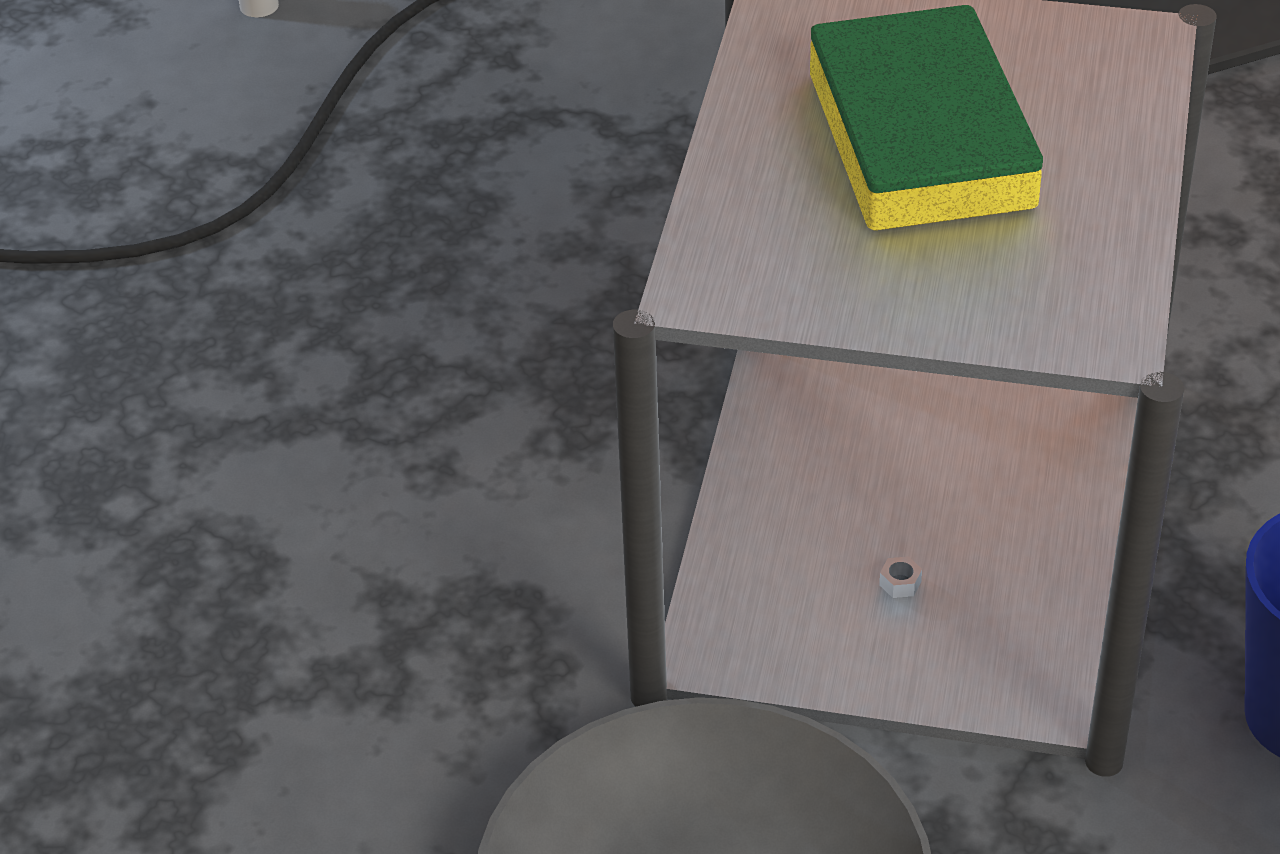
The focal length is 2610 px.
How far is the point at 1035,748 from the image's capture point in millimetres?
1078

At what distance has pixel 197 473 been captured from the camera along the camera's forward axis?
3.968 ft

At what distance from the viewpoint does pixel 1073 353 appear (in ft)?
3.08

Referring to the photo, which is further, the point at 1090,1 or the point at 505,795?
the point at 1090,1

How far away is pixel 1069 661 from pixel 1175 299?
24.9cm

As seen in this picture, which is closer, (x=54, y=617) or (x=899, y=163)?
(x=899, y=163)

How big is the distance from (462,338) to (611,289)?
0.08m

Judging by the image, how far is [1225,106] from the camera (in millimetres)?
1384

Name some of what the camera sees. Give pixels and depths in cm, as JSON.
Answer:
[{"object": "sponge", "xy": [924, 117], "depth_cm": 99.9}]

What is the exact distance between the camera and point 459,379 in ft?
4.10

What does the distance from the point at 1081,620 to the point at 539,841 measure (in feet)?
0.85

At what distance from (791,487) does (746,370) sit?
0.263 ft

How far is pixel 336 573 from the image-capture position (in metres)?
1.16

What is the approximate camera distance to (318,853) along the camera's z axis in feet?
3.46

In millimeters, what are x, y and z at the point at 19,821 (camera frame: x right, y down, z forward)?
(-254, 162, 1069)

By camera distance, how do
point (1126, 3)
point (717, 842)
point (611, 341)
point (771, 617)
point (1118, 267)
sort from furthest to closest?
1. point (1126, 3)
2. point (611, 341)
3. point (771, 617)
4. point (717, 842)
5. point (1118, 267)

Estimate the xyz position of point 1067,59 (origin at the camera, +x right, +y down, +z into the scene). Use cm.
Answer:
(17.4, -15.0, 106.4)

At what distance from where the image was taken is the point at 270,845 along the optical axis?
1.06 metres
